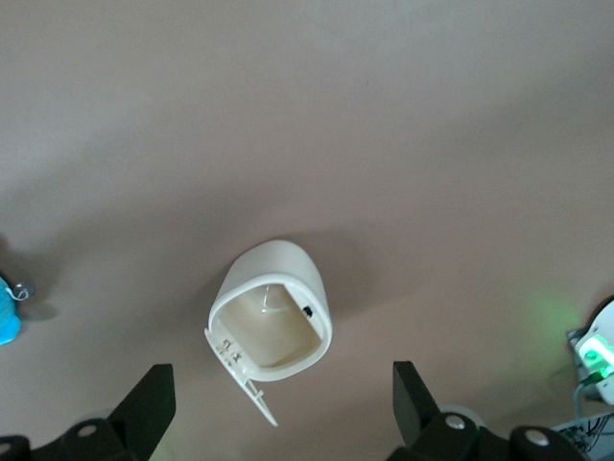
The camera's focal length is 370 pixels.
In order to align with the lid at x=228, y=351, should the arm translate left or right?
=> left
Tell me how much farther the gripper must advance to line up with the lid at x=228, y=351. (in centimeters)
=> 25.8
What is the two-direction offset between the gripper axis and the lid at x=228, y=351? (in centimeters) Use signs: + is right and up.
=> [-8.7, -11.9]
